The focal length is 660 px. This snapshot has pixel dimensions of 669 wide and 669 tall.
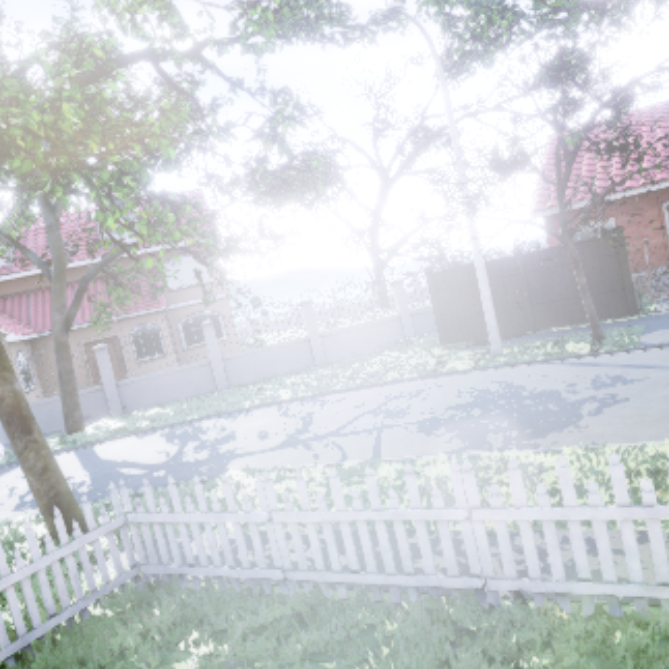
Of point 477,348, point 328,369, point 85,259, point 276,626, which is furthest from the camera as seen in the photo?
point 85,259

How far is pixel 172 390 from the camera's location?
2383cm

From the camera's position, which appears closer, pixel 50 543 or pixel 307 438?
pixel 50 543

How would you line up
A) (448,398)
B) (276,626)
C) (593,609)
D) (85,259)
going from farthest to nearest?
(85,259) → (448,398) → (276,626) → (593,609)

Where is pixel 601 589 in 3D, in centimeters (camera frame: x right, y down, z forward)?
(195, 186, 469)

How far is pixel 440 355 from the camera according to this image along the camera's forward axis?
20503 mm

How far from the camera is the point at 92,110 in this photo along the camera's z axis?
9.67 meters

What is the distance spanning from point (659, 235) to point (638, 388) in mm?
13777

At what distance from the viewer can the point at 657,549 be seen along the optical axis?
14.6 ft

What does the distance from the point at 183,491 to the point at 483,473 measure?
521cm

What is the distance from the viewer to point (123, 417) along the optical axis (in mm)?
21589

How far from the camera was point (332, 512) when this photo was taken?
583 cm

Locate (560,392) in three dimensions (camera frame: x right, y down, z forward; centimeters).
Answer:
(430, 112, 1233)

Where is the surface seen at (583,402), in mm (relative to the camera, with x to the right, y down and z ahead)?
(4322, 1200, 11234)

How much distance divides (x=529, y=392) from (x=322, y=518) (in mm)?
8085

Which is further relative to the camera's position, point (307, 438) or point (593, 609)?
point (307, 438)

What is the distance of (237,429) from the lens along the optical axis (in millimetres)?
16097

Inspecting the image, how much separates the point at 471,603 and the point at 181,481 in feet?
25.2

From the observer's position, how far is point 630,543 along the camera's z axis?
179 inches

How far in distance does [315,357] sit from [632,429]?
16382mm

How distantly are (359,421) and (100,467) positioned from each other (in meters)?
6.15

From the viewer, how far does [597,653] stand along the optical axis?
14.0 ft

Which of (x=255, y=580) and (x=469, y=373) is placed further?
(x=469, y=373)
